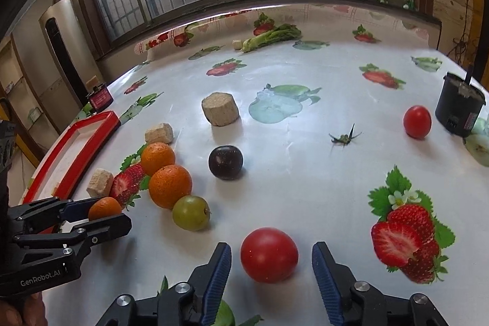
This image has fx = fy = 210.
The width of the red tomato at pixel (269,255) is 3.1 cm.
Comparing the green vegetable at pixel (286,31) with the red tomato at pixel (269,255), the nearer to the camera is the red tomato.
